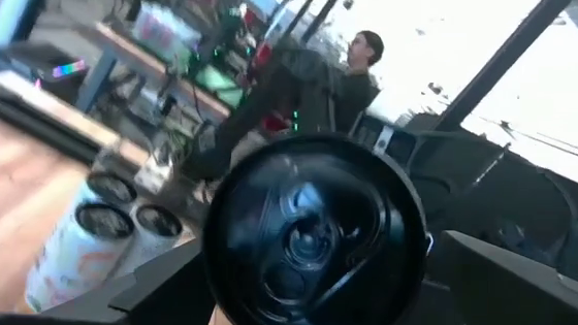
### Sideways, where's the can at 86,246 compared to the fingertips? Answer in a sentence.
I'd say 21.6 cm left.

### For the tool to point directly at the can at 86,246, does it move up or down in the camera picture? Tell me briefly.
Down in the wrist-cam view.

### For this image, determine the depth of the can at 86,246. Answer in a sentence.
I'd say 30.7 cm.

